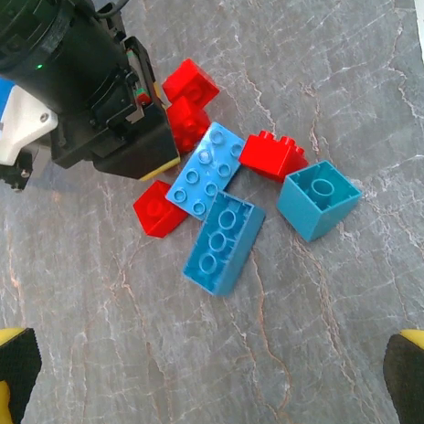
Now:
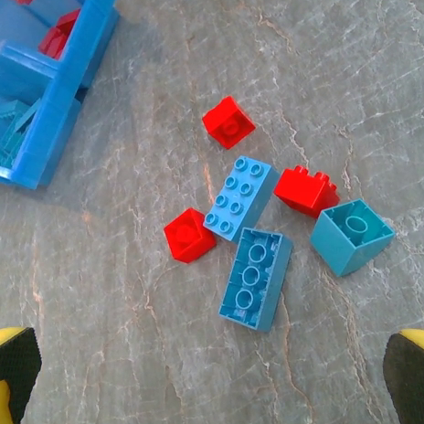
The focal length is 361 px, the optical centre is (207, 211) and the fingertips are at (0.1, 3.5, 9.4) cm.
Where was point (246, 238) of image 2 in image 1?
[217, 201]
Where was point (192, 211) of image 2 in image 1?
[160, 183]
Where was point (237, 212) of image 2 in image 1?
[206, 183]
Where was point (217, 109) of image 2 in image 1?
[177, 73]
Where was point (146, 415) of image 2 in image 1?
[132, 391]
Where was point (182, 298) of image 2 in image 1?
[157, 274]
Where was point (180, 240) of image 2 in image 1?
[151, 215]
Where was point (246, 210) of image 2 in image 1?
[215, 181]
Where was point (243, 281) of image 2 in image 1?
[210, 247]
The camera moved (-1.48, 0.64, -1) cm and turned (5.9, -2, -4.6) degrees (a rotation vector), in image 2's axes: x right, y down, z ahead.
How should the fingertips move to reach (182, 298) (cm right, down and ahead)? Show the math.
Match in image 1: (157, 274)
Lens distortion: small
Without the rotation = (157, 274) rotated by (-5.9, 2, 4.6) degrees = (162, 309)
Disparity in x = 162 - 182 = -20 px
Pixels from centre = 162 - 207 = -45 px
Depth = (focal length * move right - pixels from centre * move ahead) / disparity = (361 * (-1.48) - (-45) * (-1)) / (-20) = (-534.28 - 45) / (-20) = -579.28 / (-20) = 29.0 cm
Right of the camera = (x - centre x) * depth / focal length = (182 - 207) * 29.0 / 361 = -2.0 cm
Down from the camera = (y - centre y) * depth / focal length = (298 - 211) * 29.0 / 361 = 7.0 cm
From the fingertips = (right, down, depth) - fingertips = (-2.0, 7.0, 29.0) - (0.1, 3.5, 9.4) = (-2.1, 3.5, 19.6) cm
Would the fingertips close on that exact spot? no
